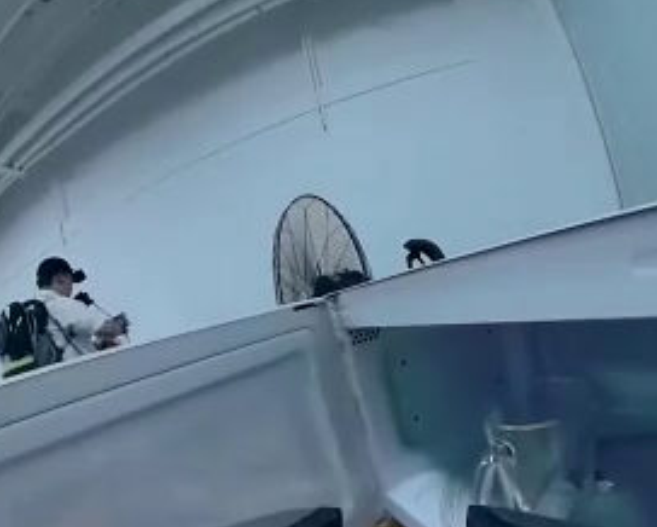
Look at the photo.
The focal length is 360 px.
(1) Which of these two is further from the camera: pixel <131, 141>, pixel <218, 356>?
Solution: pixel <131, 141>
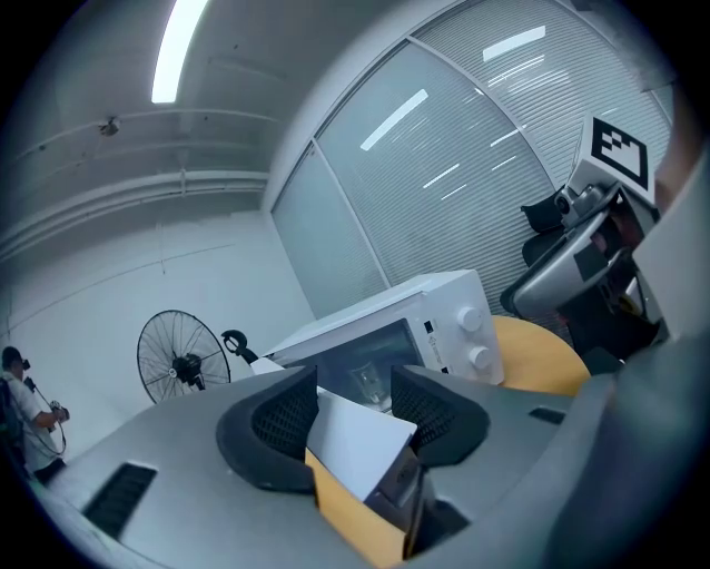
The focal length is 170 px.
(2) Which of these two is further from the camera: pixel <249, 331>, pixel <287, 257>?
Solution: pixel <287, 257>
